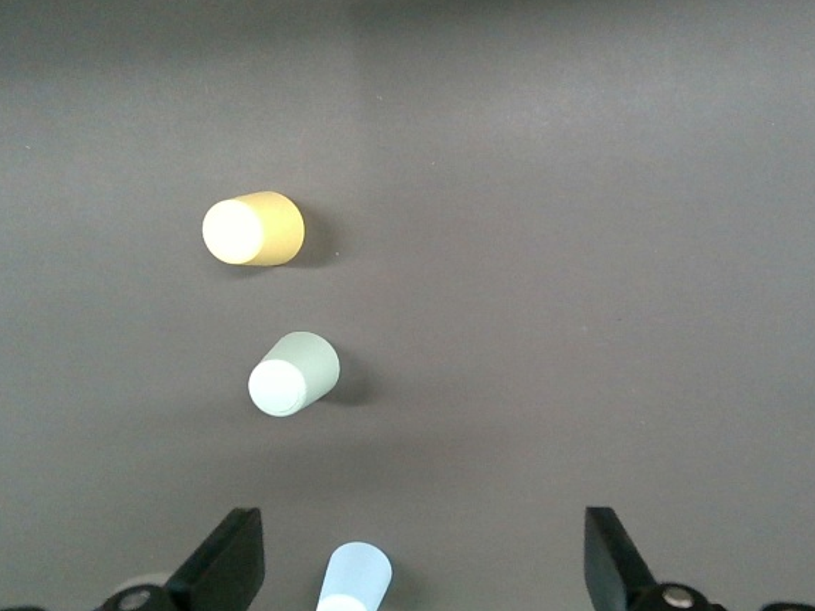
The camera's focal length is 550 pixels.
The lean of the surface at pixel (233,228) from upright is 89°.
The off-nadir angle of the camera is 13°.
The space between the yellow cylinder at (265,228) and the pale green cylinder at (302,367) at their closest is 75 millimeters.
